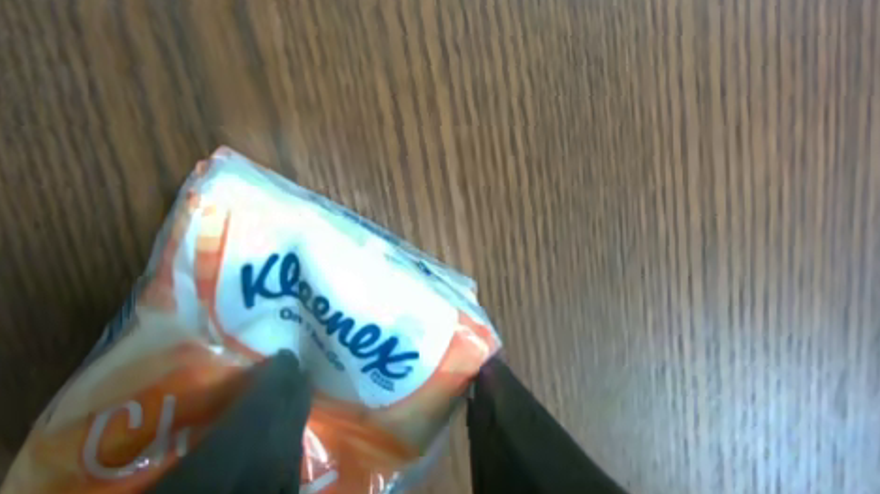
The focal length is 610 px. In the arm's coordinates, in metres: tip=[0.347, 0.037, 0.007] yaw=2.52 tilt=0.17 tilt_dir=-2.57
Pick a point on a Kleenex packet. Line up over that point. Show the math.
Kleenex packet: at (324, 318)
Where the gripper would land: (382, 384)
Gap right in the image: about -0.008 m
Gap up in the image: about 0.015 m
Image right, in the arm's axes = (cos(yaw), sin(yaw)) = (cos(2.52), sin(2.52)) = (-0.813, 0.582)
Image up, in the arm's axes = (-sin(yaw), cos(yaw)) = (-0.582, -0.813)
Move = gap right * image right + gap up * image up = -0.008 * (-0.813, 0.582) + 0.015 * (-0.582, -0.813) = (-0.002, -0.017) m
Target = tip + move = (0.347, 0.037) + (-0.002, -0.017) = (0.345, 0.020) m
Distance to move = sqrt((-0.002)^2 + (-0.017)^2) = 0.017 m
Lined up before the move (within 0.02 m)? 0.017 < 0.02, so yes
